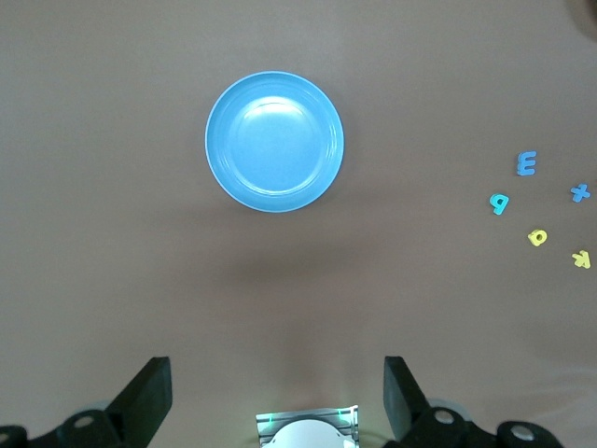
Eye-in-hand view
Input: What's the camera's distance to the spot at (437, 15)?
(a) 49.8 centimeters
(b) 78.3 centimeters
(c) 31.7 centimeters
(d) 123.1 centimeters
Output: a
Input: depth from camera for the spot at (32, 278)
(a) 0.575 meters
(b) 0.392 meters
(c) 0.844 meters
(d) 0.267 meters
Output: a
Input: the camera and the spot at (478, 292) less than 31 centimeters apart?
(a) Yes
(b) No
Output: b
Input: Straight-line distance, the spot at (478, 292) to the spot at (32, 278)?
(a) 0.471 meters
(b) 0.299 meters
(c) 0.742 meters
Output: c
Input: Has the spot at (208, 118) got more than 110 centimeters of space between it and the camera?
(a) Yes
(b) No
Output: b
